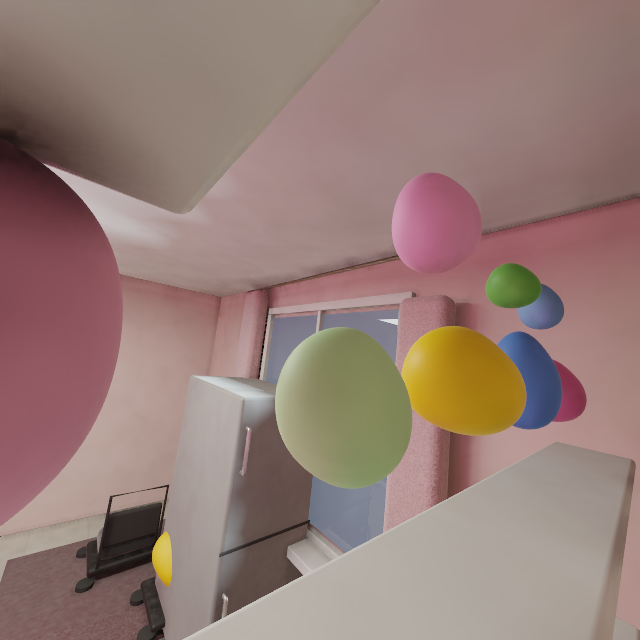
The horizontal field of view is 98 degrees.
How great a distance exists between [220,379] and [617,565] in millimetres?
2443

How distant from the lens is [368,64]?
689 millimetres

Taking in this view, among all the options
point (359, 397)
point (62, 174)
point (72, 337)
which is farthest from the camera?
point (62, 174)

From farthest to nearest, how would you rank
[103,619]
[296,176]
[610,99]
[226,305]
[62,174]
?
1. [226,305]
2. [103,619]
3. [62,174]
4. [296,176]
5. [610,99]

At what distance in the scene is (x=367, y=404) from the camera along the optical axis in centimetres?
20.8

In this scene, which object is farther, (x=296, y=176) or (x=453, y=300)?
(x=453, y=300)

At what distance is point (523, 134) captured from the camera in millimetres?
837

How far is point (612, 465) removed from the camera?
27.45 inches

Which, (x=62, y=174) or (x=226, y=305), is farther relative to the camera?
(x=226, y=305)

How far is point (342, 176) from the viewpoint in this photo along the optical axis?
112.1 cm

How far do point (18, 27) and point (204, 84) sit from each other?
49 mm

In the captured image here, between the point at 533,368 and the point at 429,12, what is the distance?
0.773 meters

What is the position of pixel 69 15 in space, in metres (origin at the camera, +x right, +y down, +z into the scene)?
(-0.066, -0.080, 0.073)

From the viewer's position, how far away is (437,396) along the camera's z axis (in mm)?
362

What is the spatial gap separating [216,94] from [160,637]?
313.3 centimetres

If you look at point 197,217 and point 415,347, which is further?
point 197,217

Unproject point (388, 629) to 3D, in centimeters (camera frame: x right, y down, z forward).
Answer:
(4.9, 22.3, 20.0)

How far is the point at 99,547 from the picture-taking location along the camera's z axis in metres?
2.308

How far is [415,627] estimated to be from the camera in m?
0.203

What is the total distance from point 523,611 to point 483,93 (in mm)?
1010

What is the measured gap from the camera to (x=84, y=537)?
9.219ft

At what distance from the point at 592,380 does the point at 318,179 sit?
133.2 cm

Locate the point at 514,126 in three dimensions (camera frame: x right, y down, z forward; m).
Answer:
(0.573, -0.570, 0.814)
